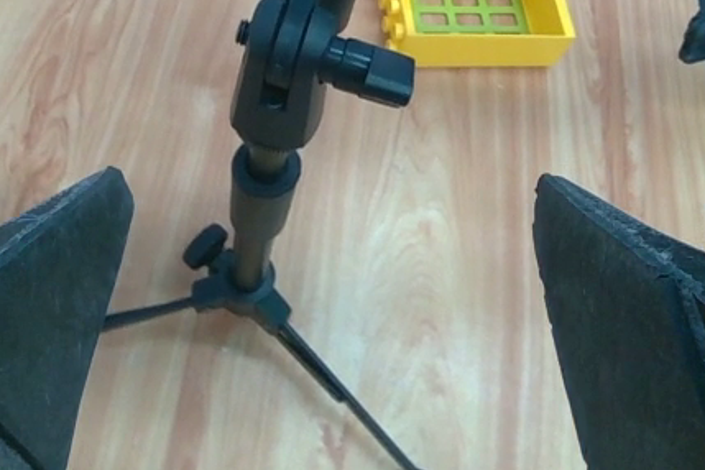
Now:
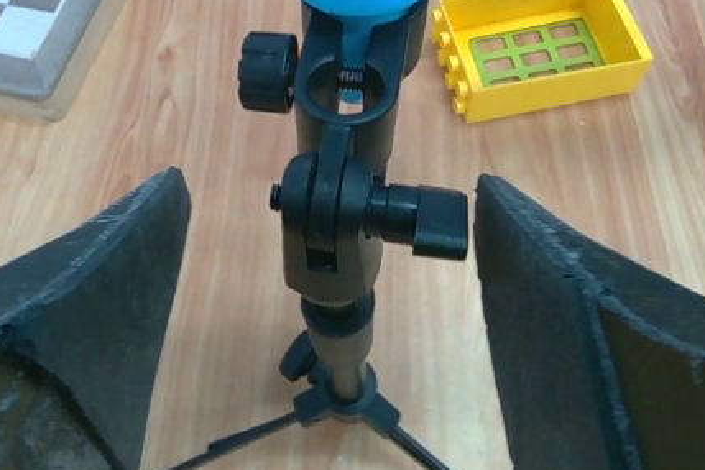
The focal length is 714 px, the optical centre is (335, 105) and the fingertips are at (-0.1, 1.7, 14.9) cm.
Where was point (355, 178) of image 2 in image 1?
[320, 23]
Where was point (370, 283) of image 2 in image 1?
[307, 139]
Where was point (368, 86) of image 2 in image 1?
out of view
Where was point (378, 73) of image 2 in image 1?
out of view
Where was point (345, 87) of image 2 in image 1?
out of view
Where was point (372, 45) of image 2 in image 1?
out of view
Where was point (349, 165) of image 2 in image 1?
[316, 11]
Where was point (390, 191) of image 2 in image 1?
[348, 43]
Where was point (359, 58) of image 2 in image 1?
out of view
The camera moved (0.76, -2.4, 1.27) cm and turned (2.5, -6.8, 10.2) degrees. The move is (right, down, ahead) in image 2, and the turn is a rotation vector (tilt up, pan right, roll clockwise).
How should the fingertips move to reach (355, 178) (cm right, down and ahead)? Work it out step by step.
Match in image 1: (320, 23)
Lens distortion: small
Without the rotation = (320, 23) rotated by (-2.5, 6.8, -10.2) degrees = (393, 50)
Parallax in y = 50 − 178 = -128 px
Pixels from centre = 50 − 105 = -55 px
Depth = (focal length × move down − pixels from centre × move ahead) ÷ parallax = (714 × (-2.4) − (-55) × 1.27) ÷ (-128) = (-1713.6 − (-69.85)) ÷ (-128) = -1643.75 ÷ (-128) = 12.8 cm
Right of the camera = (x − centre x) × depth ÷ focal length = (355 − 335) × 12.8 ÷ 714 = 0.4 cm
Down from the camera = (y − centre y) × depth ÷ focal length = (178 − 105) × 12.8 ÷ 714 = 1.3 cm
From the fingertips = (right, down, depth) − fingertips = (0.4, 1.3, 12.8) − (-0.1, 1.7, 14.9) = (0.5, -0.4, -2.1) cm
Between the fingers? no
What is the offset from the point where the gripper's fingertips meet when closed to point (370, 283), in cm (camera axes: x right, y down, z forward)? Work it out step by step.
Match in image 1: (307, 139)
Lens distortion: small
Without the rotation = (307, 139) rotated by (-2.5, 6.8, -10.2) degrees = (401, 167)
Parallax in y = 167 − 283 = -116 px
Pixels from centre = 167 − 105 = 62 px
Depth = (focal length × move down − pixels from centre × move ahead) ÷ parallax = (714 × (-2.4) − 62 × 1.27) ÷ (-116) = (-1713.6 − 78.74) ÷ (-116) = -1792.34 ÷ (-116) = 15.5 cm
Right of the camera = (x − centre x) × depth ÷ focal length = (370 − 335) × 15.5 ÷ 714 = 0.8 cm
Down from the camera = (y − centre y) × depth ÷ focal length = (283 − 105) × 15.5 ÷ 714 = 3.9 cm
From the fingertips = (right, down, depth) − fingertips = (0.8, 3.9, 15.5) − (-0.1, 1.7, 14.9) = (0.9, 2.2, 0.6) cm
Between the fingers? maybe
